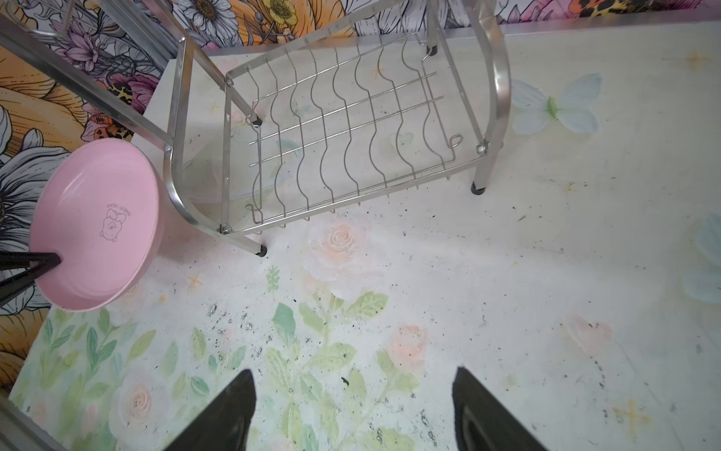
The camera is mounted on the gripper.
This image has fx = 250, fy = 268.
[request] Imagine wiping the image blank with a sideways stroke beginning at the left border. Does the pink plate located at column 98, row 212 vanish ahead of the centre point?
[reply] Yes
[request] If the pink plate located at column 98, row 212 were nudged away from the picture's centre line, which way would it travel, right or left?
[reply] Left
